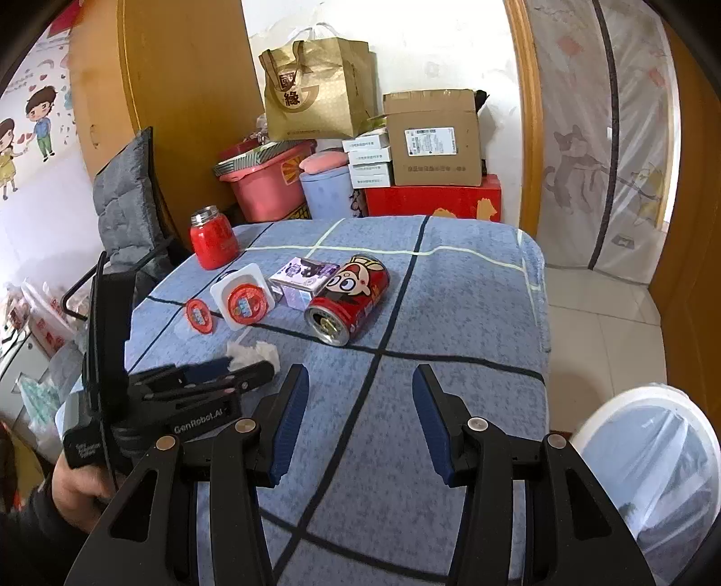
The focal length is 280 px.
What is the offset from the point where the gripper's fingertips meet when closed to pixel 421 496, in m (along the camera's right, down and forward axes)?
(0.038, 0.083, 0.009)

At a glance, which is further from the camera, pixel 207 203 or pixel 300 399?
pixel 207 203

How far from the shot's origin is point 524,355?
20.5 centimetres

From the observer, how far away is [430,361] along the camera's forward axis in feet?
0.720

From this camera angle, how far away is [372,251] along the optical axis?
379 mm

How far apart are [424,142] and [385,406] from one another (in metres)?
0.661

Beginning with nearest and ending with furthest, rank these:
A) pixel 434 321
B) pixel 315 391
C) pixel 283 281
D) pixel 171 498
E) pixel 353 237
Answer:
pixel 171 498 → pixel 315 391 → pixel 434 321 → pixel 283 281 → pixel 353 237

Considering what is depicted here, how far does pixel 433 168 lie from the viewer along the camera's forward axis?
0.653 meters

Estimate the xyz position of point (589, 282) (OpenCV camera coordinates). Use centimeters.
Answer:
(106.1, -9.3, 94.1)

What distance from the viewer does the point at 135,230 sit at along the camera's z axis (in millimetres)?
488

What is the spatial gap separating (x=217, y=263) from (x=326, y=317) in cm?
30.6

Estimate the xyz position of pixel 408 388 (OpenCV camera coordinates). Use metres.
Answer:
(0.039, 0.066, 0.205)

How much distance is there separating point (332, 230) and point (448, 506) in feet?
1.376

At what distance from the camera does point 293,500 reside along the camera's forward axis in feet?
0.489

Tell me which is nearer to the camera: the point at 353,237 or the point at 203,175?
the point at 353,237

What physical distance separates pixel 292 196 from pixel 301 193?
44 mm

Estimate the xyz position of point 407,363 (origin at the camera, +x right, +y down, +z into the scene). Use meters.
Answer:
(0.041, 0.050, 0.225)

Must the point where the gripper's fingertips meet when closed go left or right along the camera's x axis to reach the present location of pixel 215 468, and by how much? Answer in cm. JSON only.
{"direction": "left", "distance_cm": 3.8}

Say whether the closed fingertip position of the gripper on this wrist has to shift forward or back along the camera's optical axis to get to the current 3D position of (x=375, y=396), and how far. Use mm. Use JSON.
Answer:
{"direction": "forward", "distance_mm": 77}

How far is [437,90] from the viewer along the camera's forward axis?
1.673 ft

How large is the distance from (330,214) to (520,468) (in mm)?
857

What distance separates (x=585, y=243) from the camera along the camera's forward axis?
922 millimetres

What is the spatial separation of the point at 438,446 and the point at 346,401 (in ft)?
0.456

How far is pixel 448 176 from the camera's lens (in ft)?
2.144

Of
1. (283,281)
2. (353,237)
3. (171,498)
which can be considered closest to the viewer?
(171,498)

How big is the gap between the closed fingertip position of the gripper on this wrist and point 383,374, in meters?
0.096

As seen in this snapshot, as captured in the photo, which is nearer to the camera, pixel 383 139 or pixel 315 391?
pixel 315 391
